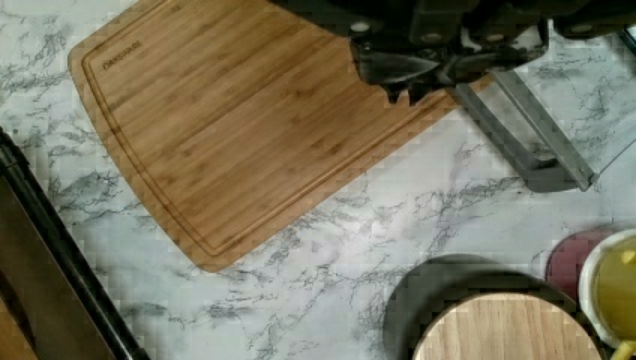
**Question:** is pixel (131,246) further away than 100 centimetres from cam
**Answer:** no

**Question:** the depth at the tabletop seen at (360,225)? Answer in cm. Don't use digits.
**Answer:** fifty centimetres

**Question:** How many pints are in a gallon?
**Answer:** There are eight pints in a gallon.

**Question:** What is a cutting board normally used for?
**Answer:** It gives a surface for chopping and slicing food.

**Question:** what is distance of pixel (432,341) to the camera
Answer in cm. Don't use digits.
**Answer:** thirty-four centimetres

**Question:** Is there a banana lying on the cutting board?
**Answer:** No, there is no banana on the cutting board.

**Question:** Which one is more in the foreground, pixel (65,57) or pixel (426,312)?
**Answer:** pixel (426,312)

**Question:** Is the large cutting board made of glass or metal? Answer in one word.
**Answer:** Neither.

